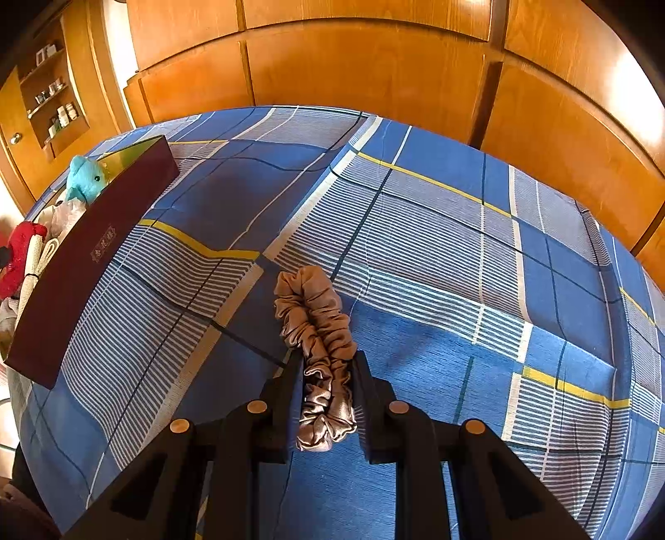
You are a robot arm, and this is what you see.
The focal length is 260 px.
How far away from the viewer does point [215, 127] sit? Use centimeters. Reply in plain English. -> Looks like 30.8 cm.
does point [196, 187] sit further than 40 cm away from the lens
Reply YES or NO. -> NO
what is the distance from camera to point [542, 236] minus the distance to point [443, 442]
Use centimeters. Reply in plain English. -> 11.7 cm, approximately.
Depth of point [144, 118] minus depth of point [485, 229]? Use centimeters. Reply in plain English. -> Close to 28.3 cm.
distance from camera to point [341, 291]? Use centimeters. Reply in plain English. -> Point [341, 291] sits about 14.6 cm away.
How much is the distance from point [196, 187] to point [485, 229]? Use centimeters. Reply in plain English. -> Best guess: 26.4 cm.
Point [215, 127] and point [443, 442]: distance? Use centimeters. Reply in plain English. -> Looks like 43.8 cm.
What's the as-the-crow-flies distance from point [341, 291] to point [542, 236]? Use centimeters. Reply in plain English. -> Approximately 21.3 cm.
